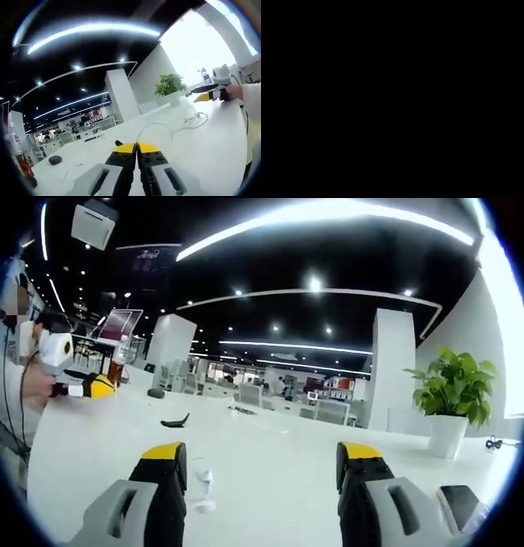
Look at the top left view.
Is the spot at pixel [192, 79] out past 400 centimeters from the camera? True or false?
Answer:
False.
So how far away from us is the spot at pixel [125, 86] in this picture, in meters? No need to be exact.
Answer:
Around 2.94 meters.
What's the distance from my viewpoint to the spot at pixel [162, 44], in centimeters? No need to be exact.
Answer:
Around 208 centimeters.
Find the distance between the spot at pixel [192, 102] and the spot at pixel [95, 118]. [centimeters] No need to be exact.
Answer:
Around 497 centimeters.
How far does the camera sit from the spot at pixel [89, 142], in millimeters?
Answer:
Around 494 millimeters.
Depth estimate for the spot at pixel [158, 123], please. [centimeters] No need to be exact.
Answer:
Around 43 centimeters.
